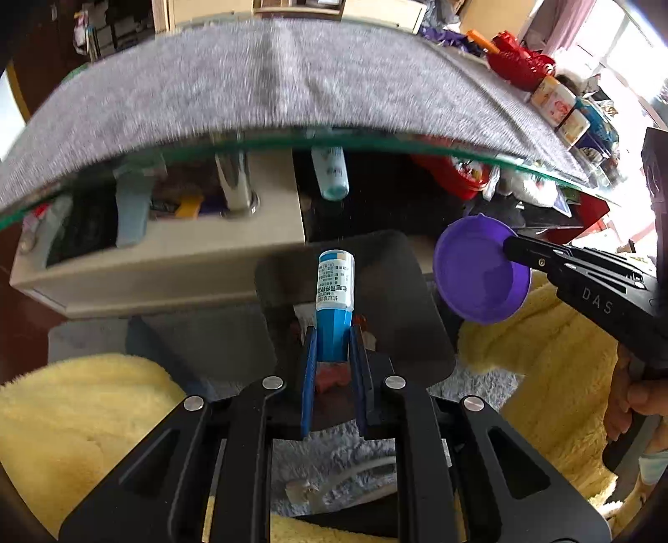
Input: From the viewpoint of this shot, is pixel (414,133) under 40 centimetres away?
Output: yes
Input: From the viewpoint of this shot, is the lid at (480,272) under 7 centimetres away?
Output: no
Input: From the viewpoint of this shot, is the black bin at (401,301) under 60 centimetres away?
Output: yes
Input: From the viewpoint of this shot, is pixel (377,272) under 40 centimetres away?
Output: yes
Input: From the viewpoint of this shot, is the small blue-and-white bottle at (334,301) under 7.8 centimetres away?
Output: no
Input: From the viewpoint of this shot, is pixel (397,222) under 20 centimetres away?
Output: no
